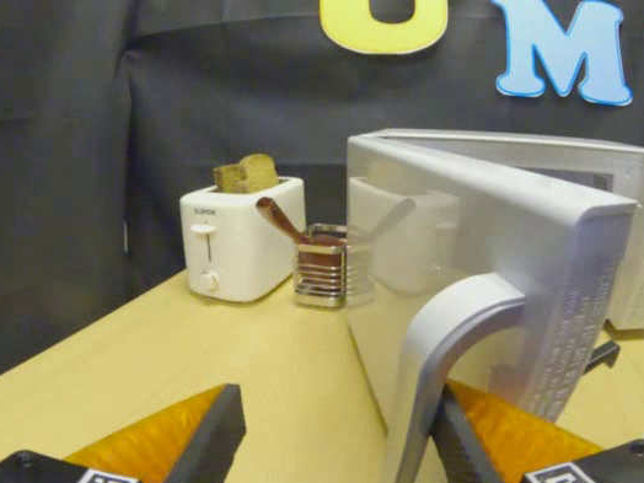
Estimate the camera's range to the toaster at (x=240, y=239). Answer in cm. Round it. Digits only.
55
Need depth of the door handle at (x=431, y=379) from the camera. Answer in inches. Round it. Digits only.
5
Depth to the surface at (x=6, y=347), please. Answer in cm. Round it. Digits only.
64
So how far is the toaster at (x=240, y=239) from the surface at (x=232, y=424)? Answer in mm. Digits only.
433
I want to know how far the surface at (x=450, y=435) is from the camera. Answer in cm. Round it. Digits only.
11
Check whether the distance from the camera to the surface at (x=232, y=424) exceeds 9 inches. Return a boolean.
false
